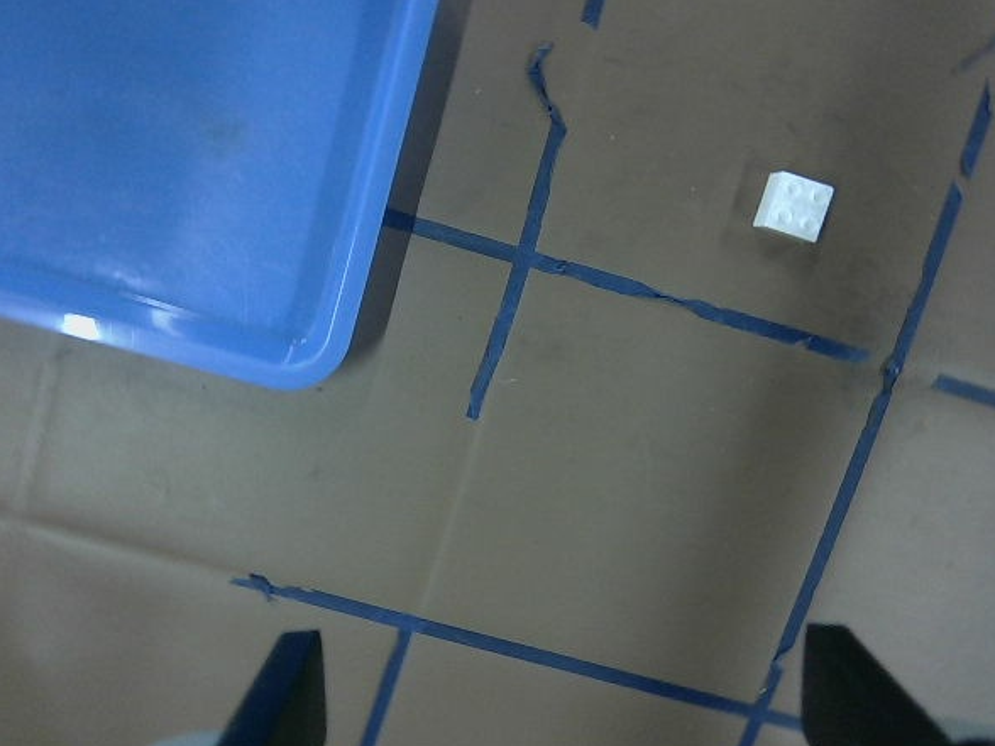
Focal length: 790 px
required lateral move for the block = right
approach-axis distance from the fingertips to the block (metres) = 0.297
